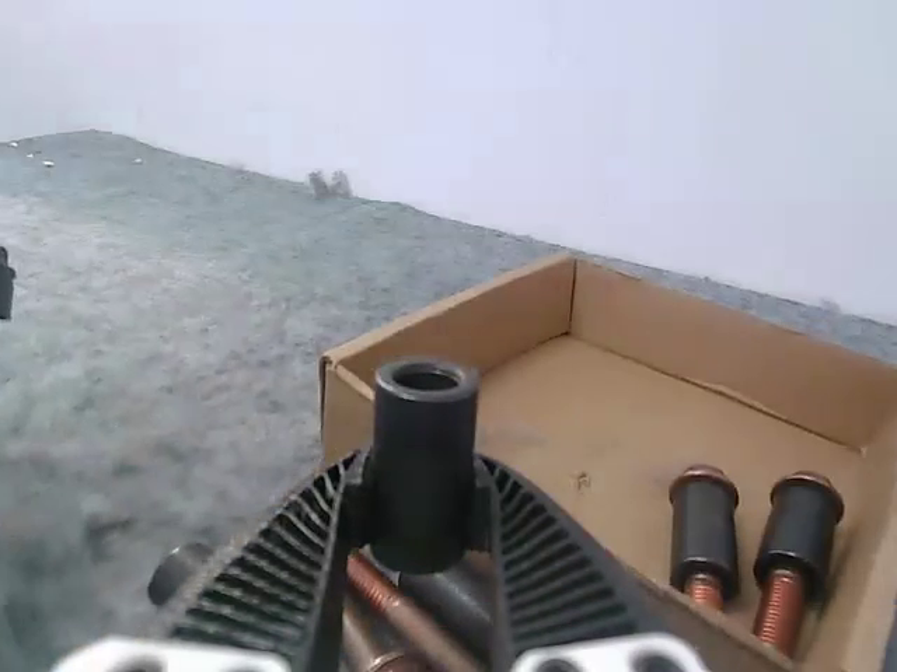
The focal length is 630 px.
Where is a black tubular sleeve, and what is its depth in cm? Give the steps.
Position in the image: (425, 427)
Edges: (415, 573), (423, 359)
Span in the image = sqrt((423 - 415)^2 + (573 - 359)^2) = 214 px
Actual span ≈ 3.8 cm
Distance from the camera = focal length * actual span / span in the image = 630 * 3.8 / 214 = 11.2 cm
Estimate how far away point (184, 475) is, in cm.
20.8
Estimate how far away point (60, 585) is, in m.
0.167
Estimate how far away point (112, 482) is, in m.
0.203
